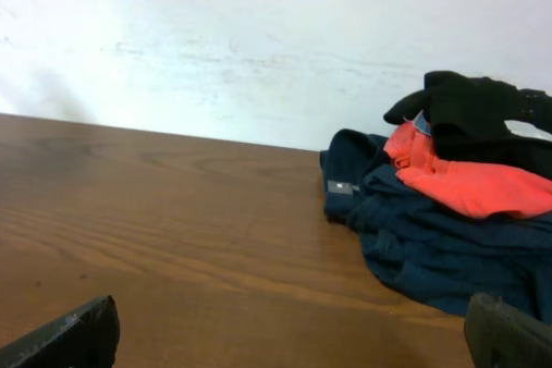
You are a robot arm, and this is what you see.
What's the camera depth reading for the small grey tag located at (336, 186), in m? 0.431 meters
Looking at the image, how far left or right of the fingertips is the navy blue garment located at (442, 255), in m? 0.149 meters to the right
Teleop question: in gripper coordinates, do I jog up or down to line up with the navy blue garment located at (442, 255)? down
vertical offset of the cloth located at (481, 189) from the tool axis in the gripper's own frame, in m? 0.060 meters down
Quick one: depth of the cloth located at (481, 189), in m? 0.325 meters
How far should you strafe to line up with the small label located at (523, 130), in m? 0.231 meters to the right
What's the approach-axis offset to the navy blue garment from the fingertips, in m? 0.217 meters
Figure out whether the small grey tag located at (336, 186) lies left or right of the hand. right
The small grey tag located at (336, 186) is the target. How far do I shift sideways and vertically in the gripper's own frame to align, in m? 0.057 meters to the right; 0.099 meters down
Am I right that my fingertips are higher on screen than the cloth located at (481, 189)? no
